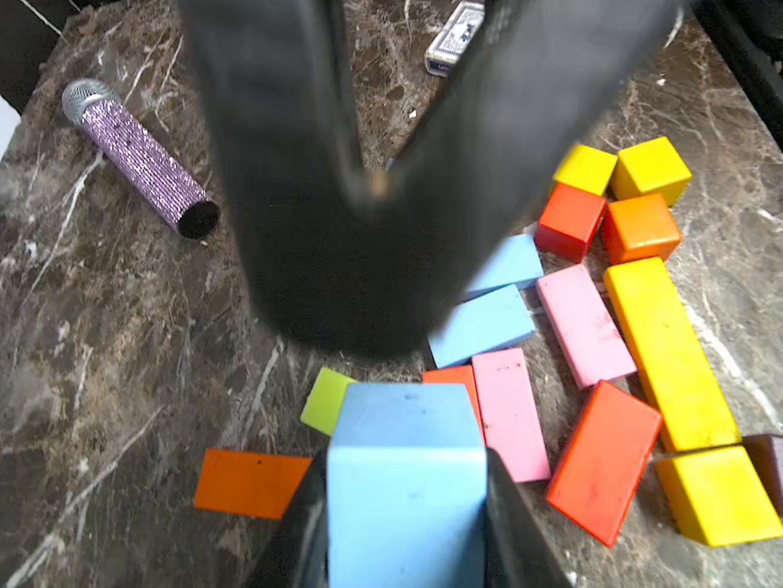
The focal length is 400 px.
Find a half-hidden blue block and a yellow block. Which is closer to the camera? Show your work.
Half-hidden blue block: pixel (404, 454), depth ≈ 7.6 cm
Yellow block: pixel (680, 387), depth ≈ 20.0 cm
Compare the depths: 7.6 < 20.0
Closer to the camera: half-hidden blue block
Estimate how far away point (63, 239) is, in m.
0.38
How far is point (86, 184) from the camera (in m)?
0.41
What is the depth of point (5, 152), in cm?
46.8
